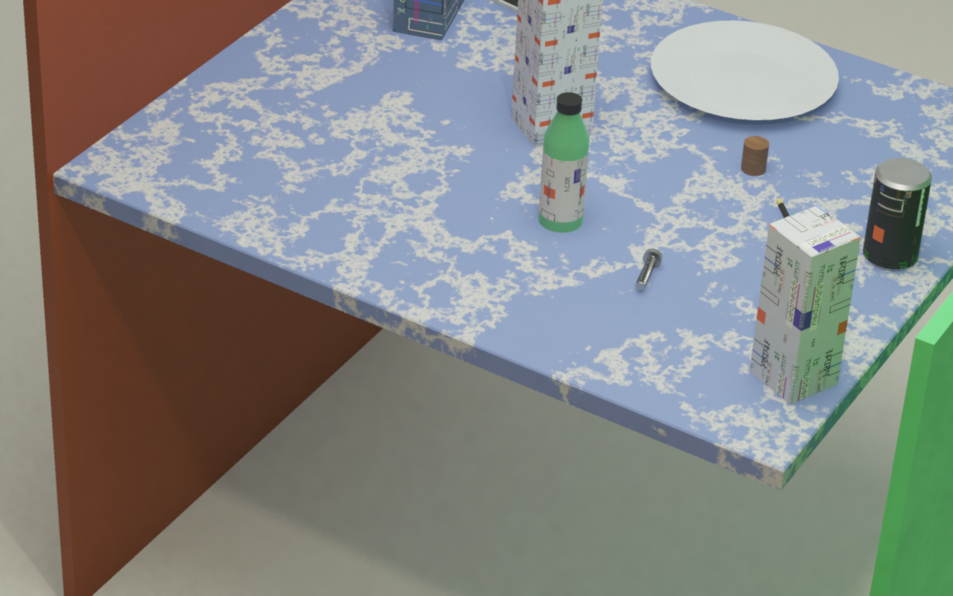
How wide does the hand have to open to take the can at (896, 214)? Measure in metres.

0.06 m.

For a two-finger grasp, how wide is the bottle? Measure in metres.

0.05 m.

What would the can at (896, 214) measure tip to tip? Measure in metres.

0.13 m.

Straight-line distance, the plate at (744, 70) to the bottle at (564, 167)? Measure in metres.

0.46 m.

